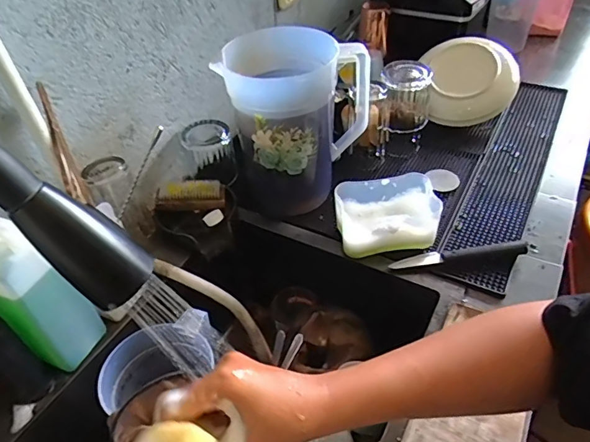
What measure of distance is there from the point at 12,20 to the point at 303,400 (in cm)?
49.0

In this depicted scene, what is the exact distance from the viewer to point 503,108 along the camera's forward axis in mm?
884

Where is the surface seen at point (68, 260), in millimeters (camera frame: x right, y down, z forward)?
(-150, 26, 302)

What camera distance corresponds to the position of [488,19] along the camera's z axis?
105.5cm

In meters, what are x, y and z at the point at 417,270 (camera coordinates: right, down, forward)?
(0.170, 0.069, 0.637)

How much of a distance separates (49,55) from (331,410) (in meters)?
0.502

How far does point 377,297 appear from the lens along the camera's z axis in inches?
26.68

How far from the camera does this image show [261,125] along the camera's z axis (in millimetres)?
611

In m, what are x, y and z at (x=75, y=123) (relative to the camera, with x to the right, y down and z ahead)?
(-0.287, -0.128, 0.598)

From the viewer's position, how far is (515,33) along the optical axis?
1133 mm

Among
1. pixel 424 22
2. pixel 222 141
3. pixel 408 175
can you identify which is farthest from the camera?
pixel 424 22

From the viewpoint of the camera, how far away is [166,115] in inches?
29.03

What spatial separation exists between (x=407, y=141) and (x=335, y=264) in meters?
0.291

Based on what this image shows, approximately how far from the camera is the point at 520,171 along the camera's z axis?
792mm

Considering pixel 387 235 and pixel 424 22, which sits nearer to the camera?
pixel 387 235

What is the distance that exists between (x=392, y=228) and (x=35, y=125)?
45.8 cm

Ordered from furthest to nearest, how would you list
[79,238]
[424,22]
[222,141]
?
[424,22], [222,141], [79,238]

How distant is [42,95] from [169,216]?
24.6 cm

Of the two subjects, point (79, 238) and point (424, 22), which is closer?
point (79, 238)

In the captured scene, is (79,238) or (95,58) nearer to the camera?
(79,238)

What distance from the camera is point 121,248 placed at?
12.76 inches

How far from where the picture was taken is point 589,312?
0.336 m

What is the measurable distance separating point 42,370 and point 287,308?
407 millimetres
